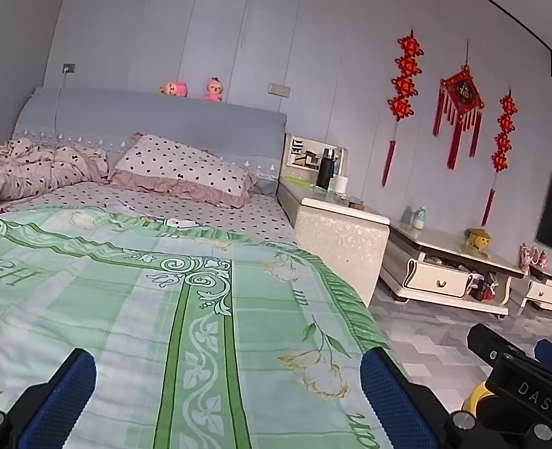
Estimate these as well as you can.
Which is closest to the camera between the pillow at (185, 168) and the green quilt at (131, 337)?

the green quilt

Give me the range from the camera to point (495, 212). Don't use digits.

nine feet

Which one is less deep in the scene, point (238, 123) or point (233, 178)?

point (233, 178)

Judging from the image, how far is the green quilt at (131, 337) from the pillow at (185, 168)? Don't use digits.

five feet

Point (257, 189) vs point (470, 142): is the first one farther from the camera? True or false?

false

